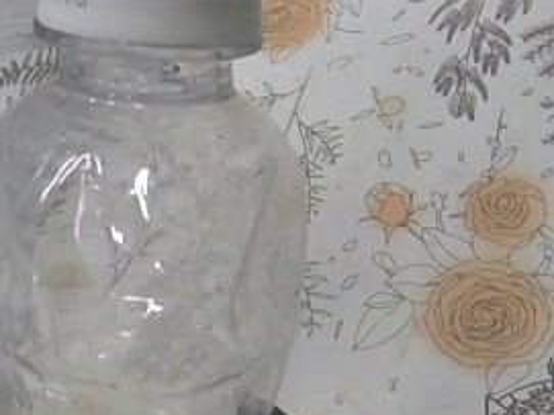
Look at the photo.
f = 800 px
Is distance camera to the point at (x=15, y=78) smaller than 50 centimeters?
Yes.

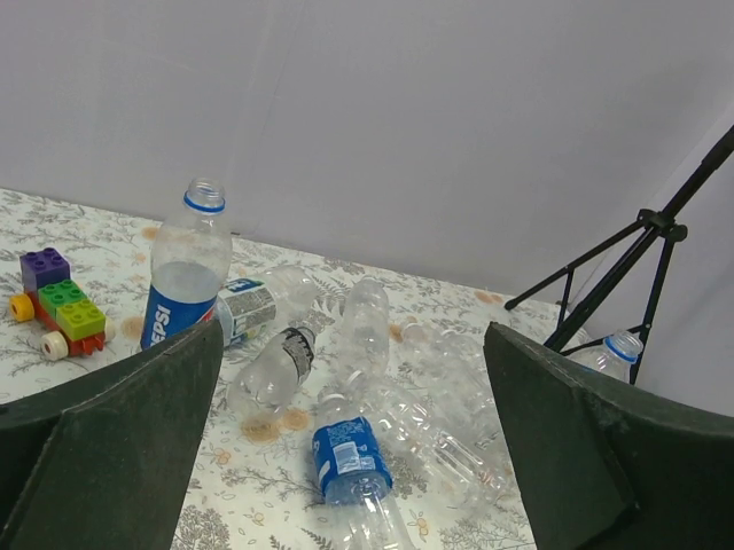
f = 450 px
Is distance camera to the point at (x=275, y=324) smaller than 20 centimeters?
No.

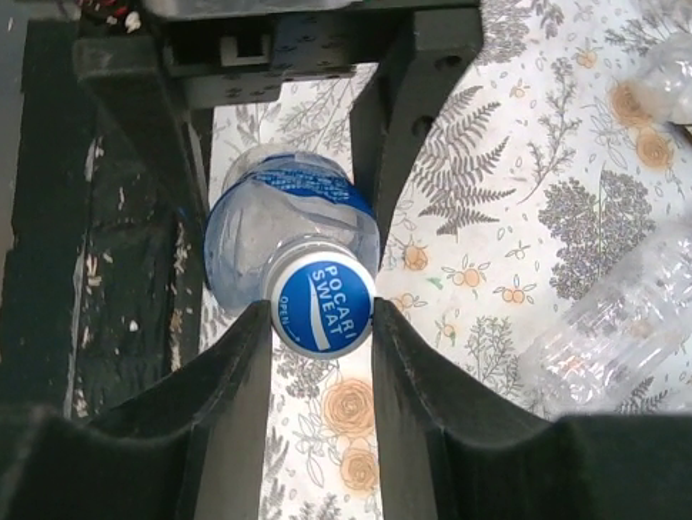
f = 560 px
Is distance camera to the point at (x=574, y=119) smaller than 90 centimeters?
Yes.

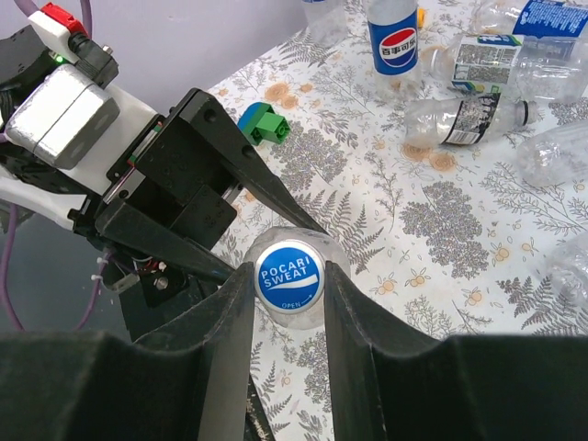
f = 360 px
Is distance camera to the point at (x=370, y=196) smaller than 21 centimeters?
No.

